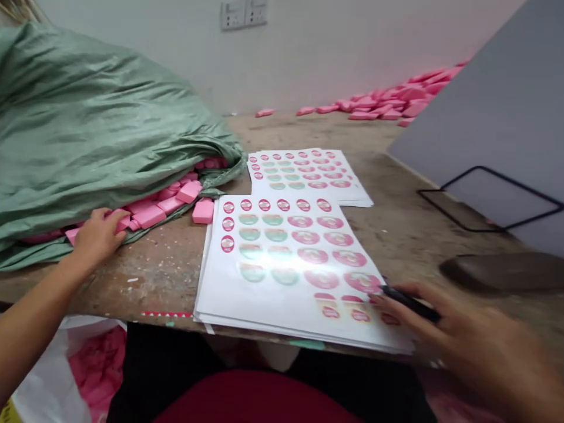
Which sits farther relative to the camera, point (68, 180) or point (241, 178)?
point (241, 178)

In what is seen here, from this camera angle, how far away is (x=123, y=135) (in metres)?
0.35

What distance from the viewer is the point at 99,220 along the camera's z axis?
21.9cm

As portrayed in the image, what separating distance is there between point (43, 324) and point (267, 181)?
574 mm

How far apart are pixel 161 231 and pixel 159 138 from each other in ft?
1.08

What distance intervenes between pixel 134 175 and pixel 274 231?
307mm

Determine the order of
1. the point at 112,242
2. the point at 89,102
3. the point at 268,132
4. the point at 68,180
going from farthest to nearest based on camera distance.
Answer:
the point at 268,132 > the point at 89,102 > the point at 68,180 > the point at 112,242

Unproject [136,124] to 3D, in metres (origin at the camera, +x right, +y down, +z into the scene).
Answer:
(-0.354, -0.314, 0.379)

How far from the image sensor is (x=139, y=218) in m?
0.32

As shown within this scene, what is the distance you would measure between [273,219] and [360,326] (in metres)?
0.23

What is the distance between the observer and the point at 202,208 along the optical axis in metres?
0.40

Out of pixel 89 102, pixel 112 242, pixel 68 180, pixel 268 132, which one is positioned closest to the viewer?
pixel 112 242

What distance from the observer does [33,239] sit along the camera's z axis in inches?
8.20

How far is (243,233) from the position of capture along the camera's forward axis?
0.37 meters

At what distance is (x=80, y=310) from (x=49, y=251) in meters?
0.17

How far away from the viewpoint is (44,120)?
25.5 cm

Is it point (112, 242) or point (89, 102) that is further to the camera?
point (89, 102)

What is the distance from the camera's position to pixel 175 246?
0.33m

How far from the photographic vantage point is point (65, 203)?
225 mm

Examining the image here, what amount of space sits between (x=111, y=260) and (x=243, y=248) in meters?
0.27

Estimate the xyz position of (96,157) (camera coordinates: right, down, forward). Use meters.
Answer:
(-0.409, -0.176, 0.300)

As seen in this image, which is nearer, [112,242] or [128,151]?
[112,242]

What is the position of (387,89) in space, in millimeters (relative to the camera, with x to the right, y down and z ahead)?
(418, -714, 1114)
